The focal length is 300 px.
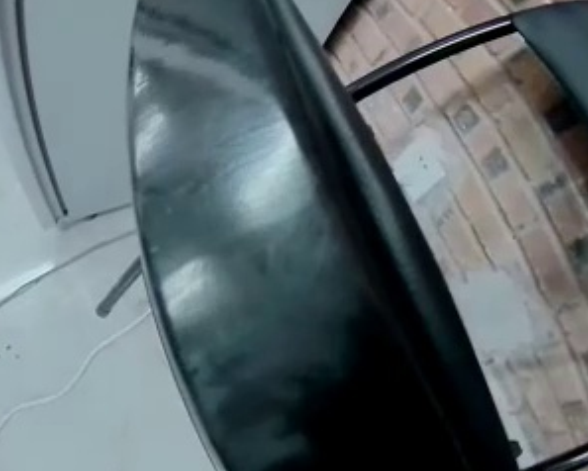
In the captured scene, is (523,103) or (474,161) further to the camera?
(474,161)

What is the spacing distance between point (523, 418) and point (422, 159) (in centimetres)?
52.2

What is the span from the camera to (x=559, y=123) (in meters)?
0.30

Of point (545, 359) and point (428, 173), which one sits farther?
point (428, 173)

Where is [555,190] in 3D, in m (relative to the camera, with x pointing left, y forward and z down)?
(-0.329, 0.307, -0.087)

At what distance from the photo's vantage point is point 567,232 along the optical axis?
294mm

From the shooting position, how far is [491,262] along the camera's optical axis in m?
0.40

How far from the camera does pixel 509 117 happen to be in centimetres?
35.7

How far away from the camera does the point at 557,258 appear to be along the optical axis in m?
0.31

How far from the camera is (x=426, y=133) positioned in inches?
19.21

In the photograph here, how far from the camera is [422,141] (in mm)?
496

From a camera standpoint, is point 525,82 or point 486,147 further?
point 486,147

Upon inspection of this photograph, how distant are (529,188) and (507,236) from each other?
0.08m

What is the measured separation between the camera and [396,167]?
21.78 inches

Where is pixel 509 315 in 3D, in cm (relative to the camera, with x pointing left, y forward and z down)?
(-33.7, 37.9, 11.4)

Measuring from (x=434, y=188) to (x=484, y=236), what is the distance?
12.2cm

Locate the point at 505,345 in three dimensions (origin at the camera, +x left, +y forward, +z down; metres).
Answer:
(-0.345, 0.387, 0.172)

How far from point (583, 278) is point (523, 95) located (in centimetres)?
27.3

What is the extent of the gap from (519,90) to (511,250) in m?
0.24

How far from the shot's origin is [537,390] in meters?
0.33
